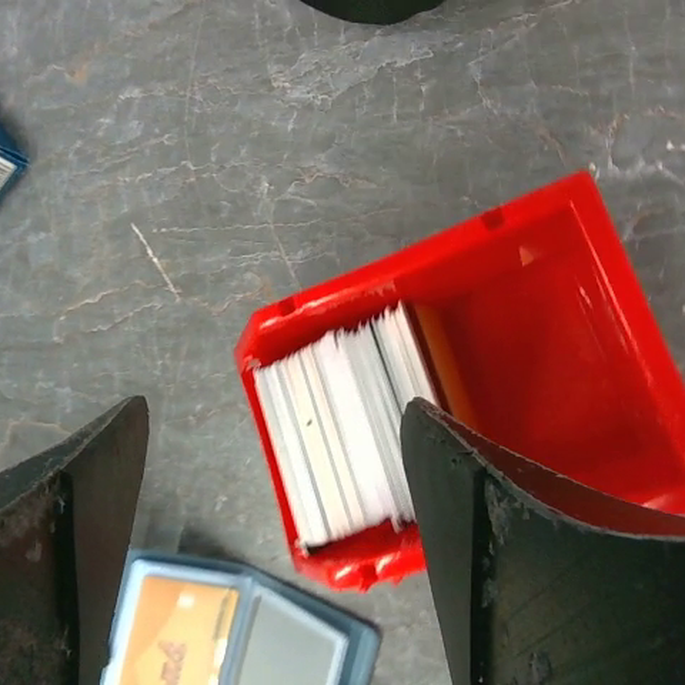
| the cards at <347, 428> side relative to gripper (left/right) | right |
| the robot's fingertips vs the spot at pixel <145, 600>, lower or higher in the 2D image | higher |
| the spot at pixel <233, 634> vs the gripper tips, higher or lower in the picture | lower |
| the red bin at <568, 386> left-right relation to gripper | right |
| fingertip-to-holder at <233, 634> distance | 219 millimetres |
